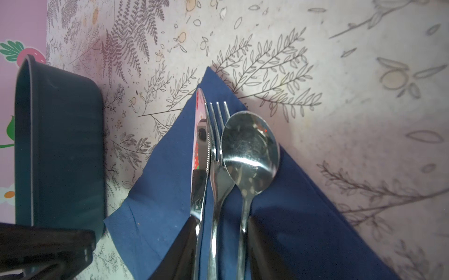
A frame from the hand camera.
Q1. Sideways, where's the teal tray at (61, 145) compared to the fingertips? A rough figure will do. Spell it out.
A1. seventeen centimetres to the left

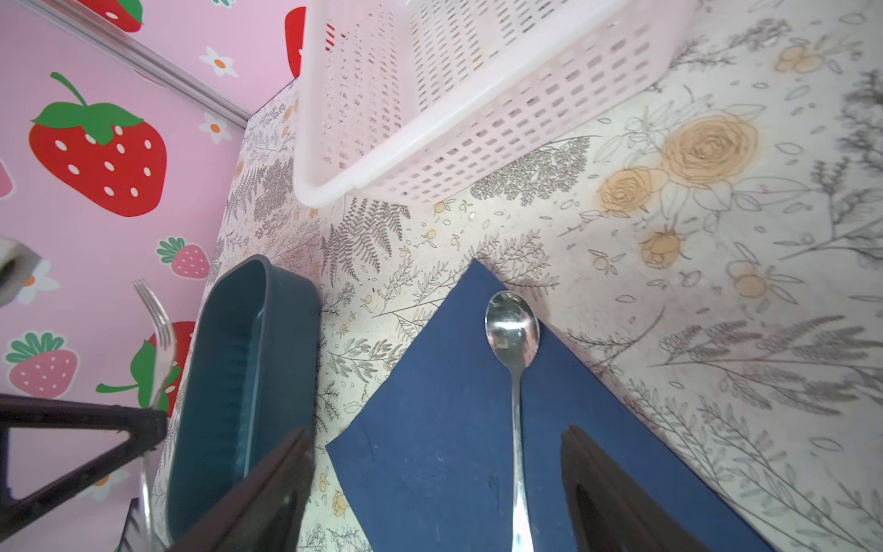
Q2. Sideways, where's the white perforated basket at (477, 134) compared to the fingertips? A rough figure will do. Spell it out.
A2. three centimetres to the right

